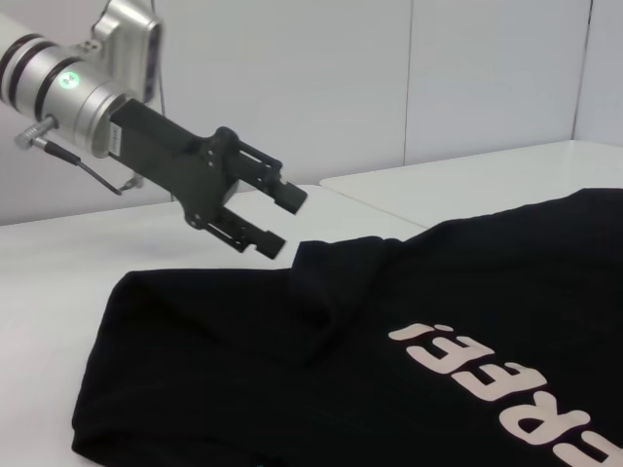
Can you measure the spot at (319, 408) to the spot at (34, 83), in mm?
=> 334 mm.
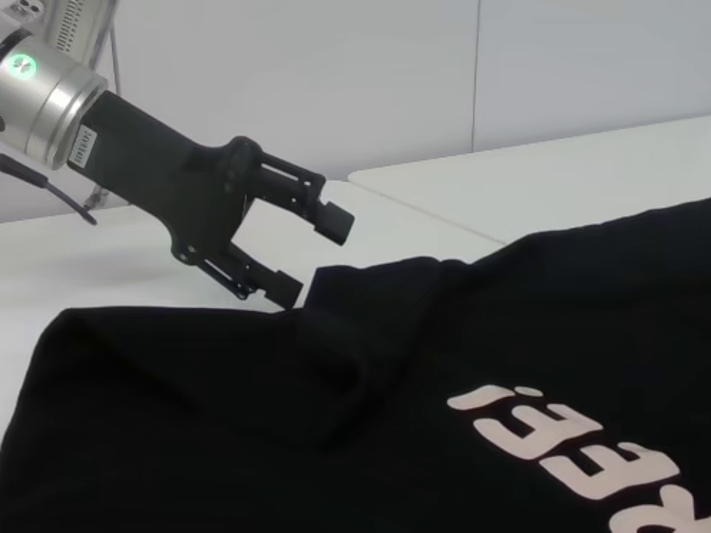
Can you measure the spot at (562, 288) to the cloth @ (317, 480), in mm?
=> 264 mm.
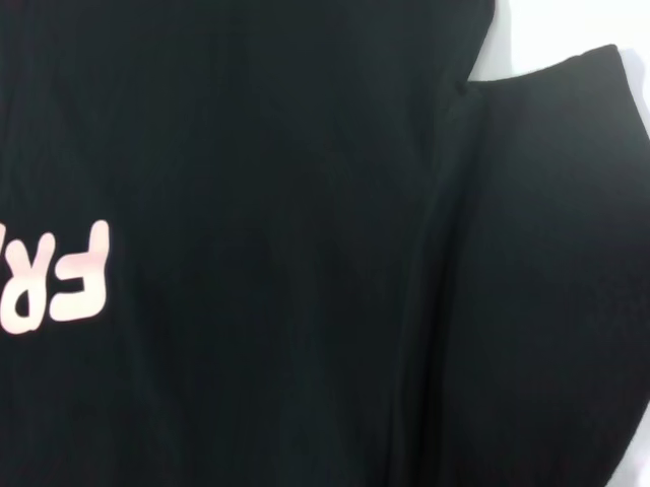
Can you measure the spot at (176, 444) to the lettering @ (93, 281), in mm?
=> 92 mm.
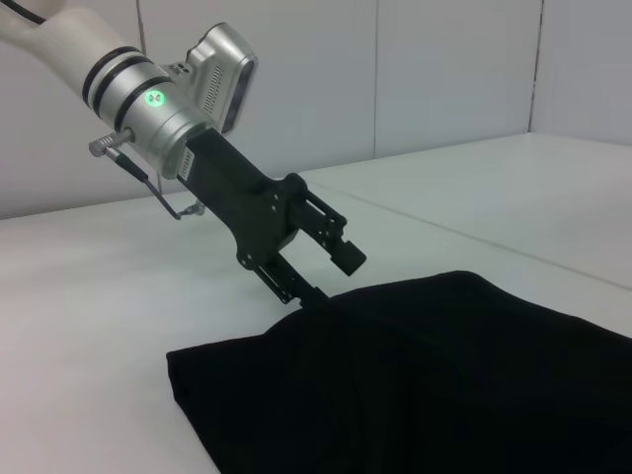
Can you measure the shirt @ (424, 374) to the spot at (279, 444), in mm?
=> 112 mm.
